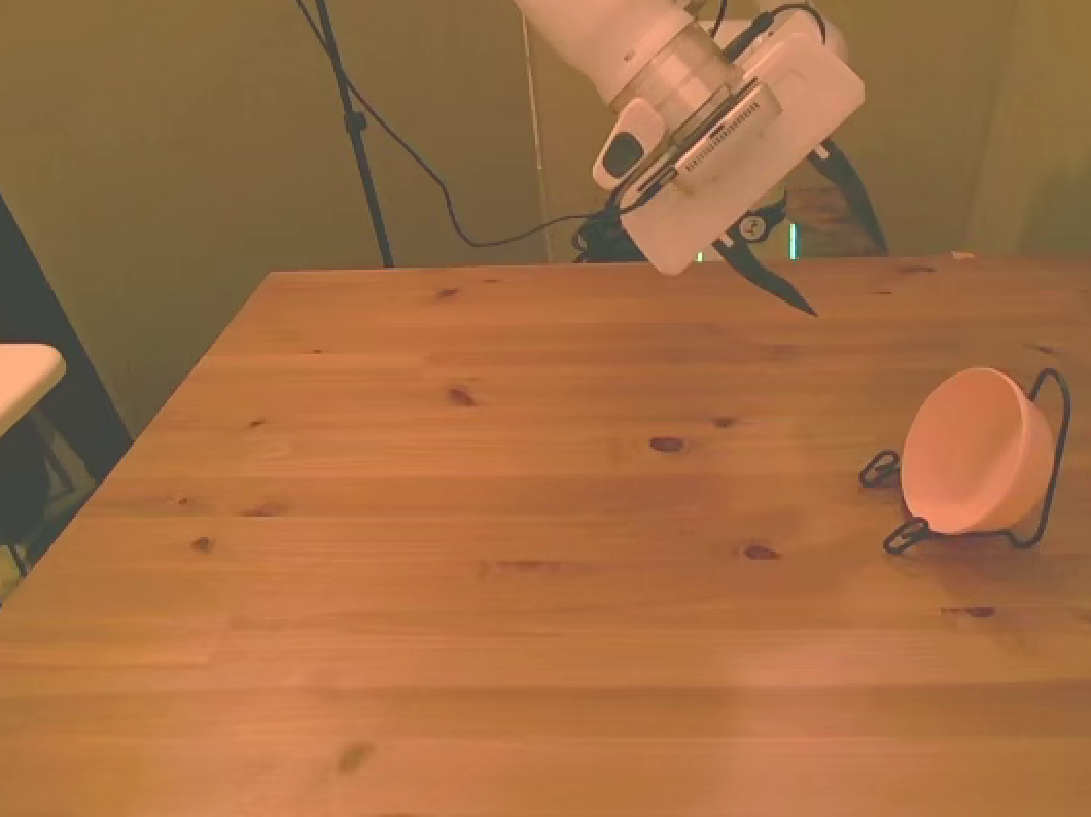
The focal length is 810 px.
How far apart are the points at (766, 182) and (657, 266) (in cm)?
10.1
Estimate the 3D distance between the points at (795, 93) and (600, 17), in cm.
14.6
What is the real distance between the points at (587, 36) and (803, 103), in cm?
15.8
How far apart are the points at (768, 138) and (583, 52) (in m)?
0.144
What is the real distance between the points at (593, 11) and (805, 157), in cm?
18.2
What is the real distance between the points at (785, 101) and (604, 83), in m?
0.128
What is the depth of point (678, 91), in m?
0.551
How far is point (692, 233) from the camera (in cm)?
60.3
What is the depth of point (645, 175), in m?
0.583
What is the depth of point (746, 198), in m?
0.594
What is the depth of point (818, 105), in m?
0.574
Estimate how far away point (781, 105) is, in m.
0.576
